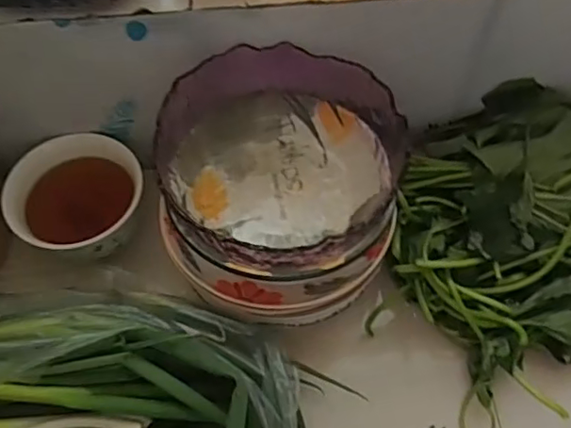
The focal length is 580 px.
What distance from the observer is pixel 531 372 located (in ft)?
1.66

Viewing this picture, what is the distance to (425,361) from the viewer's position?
0.57 m

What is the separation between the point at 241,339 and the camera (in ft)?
1.51

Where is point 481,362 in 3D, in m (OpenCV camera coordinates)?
(0.165, 0.125, 0.489)

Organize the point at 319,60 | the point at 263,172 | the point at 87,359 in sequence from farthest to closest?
the point at 263,172, the point at 319,60, the point at 87,359

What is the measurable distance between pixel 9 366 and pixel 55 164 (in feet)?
0.66

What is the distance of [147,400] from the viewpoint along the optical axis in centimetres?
44.3

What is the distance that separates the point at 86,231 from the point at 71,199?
3.4cm

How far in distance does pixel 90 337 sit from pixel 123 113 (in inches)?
8.64

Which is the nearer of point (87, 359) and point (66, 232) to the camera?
point (87, 359)

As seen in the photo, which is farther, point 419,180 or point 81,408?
point 419,180

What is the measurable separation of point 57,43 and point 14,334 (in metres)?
0.28

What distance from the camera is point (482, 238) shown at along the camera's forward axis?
1.666 feet

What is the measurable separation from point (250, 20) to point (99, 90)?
207 millimetres

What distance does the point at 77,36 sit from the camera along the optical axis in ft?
1.85

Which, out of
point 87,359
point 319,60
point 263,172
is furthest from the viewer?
point 263,172

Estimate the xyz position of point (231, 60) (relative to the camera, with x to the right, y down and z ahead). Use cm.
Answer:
(-4.5, -12.8, 48.6)

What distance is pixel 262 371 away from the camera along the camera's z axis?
1.446 ft

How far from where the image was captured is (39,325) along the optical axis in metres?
0.46

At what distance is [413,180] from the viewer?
0.56 m

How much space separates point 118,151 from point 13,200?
0.10m

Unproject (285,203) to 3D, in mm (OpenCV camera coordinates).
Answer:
(0, -10, 521)
